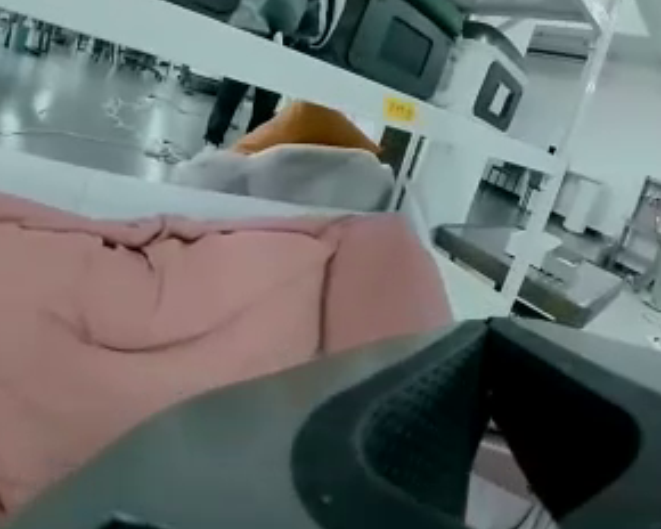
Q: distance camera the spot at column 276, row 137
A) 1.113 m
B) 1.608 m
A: A) 1.113 m
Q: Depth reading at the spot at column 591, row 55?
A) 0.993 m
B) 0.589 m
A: B) 0.589 m
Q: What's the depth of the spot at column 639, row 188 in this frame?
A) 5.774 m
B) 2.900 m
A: B) 2.900 m
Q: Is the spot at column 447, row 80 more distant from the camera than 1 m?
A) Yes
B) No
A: B) No
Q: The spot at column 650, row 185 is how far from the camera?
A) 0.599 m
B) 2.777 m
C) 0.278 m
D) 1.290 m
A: B) 2.777 m
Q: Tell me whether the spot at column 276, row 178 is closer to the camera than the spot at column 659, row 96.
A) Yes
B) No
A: A) Yes
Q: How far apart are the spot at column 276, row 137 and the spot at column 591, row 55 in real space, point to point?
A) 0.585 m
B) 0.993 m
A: B) 0.993 m
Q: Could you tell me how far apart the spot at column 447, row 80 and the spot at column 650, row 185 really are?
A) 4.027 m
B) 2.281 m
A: A) 4.027 m
